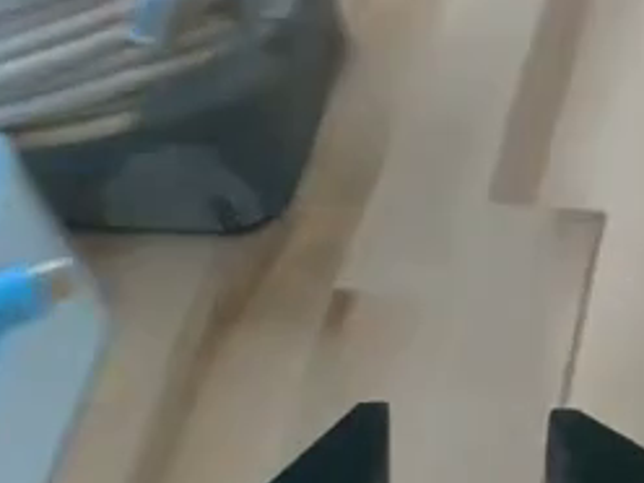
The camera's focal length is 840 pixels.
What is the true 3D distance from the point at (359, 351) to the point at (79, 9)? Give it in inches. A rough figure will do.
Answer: Approx. 6 inches.
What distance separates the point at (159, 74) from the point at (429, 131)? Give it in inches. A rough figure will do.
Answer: Approx. 4 inches.
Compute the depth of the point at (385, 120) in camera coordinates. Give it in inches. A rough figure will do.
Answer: Approx. 13 inches.
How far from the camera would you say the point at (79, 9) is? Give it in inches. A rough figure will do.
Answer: Approx. 11 inches.
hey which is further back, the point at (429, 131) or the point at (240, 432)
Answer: The point at (429, 131).
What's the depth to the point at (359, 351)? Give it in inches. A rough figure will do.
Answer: Approx. 11 inches.
